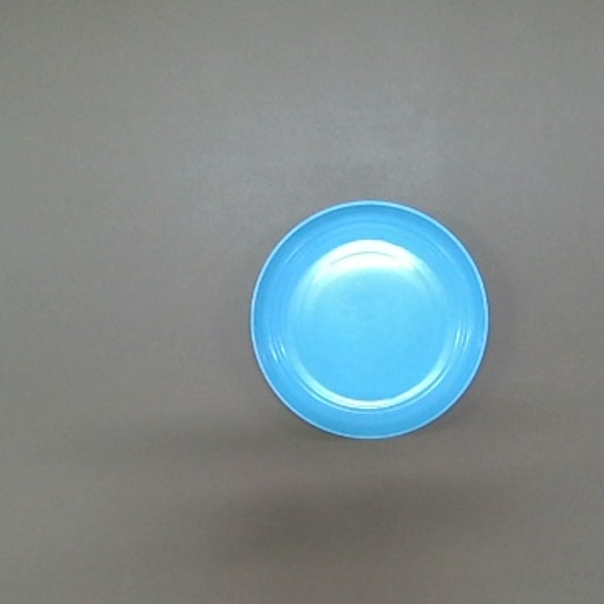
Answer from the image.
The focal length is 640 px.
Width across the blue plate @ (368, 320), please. 19.6 cm
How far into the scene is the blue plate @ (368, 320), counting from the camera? 55.1 cm
